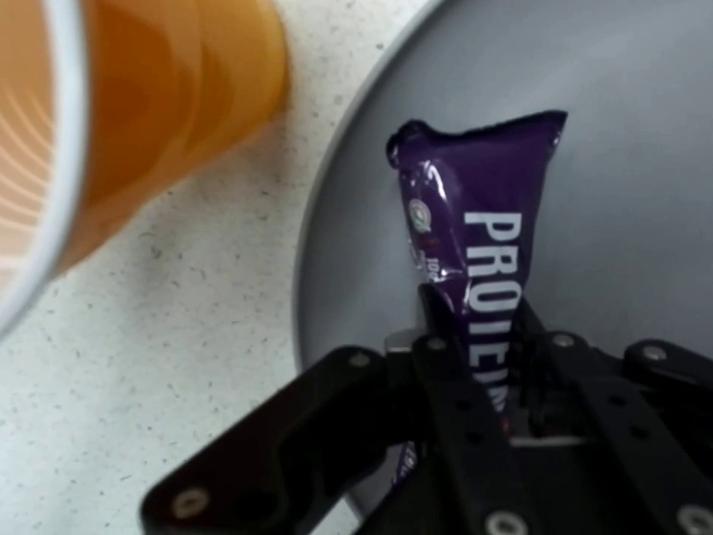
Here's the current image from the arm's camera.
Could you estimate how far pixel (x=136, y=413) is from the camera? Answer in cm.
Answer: Approximately 22.3 cm.
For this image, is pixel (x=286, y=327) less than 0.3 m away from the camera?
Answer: Yes.
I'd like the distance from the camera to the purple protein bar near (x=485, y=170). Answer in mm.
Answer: Its depth is about 135 mm.
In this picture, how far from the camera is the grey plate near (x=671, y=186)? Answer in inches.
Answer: 6.0 in, roughly.
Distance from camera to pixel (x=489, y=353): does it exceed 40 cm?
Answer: No.
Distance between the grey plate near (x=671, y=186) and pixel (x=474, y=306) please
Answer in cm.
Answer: 6.8 cm
